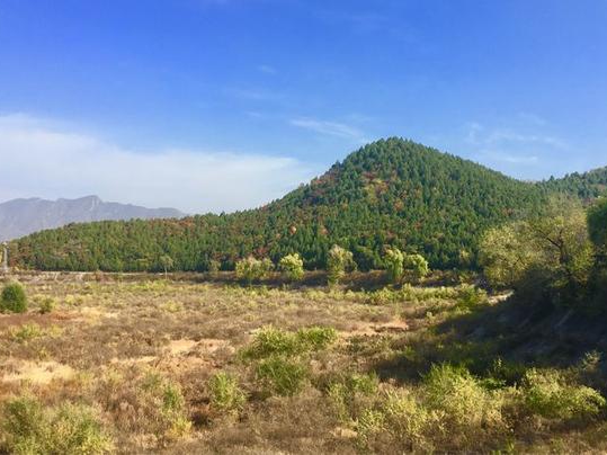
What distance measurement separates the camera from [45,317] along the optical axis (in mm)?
33774

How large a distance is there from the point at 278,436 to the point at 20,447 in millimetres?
5792

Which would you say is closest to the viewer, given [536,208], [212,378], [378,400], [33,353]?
[378,400]

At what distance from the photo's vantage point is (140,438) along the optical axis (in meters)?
11.9

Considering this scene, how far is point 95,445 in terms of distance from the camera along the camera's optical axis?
10356 millimetres

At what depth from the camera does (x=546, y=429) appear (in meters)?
10.2

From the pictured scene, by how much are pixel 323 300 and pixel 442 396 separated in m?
42.7

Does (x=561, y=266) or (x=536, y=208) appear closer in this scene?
(x=561, y=266)

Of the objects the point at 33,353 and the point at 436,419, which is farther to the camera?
the point at 33,353

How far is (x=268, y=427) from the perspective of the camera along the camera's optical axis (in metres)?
11.9

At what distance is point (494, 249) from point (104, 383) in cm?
2581

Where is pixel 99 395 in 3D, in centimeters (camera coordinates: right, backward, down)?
(-682, -1542, 564)

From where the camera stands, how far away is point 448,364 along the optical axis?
52.8 feet

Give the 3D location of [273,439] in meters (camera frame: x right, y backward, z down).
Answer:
(-0.74, -11.17, 5.21)

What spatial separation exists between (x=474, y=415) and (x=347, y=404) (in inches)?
155

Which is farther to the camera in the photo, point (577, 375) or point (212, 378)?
point (212, 378)

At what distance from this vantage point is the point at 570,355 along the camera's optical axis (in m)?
17.0

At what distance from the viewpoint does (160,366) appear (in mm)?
20708

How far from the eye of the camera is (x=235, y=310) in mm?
40624

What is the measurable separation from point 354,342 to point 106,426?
1512 centimetres

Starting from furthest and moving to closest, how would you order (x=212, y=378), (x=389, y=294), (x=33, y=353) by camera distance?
(x=389, y=294) > (x=33, y=353) > (x=212, y=378)

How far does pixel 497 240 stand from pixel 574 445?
2527 cm

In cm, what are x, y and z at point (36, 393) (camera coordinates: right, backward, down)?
(-919, -1593, 573)
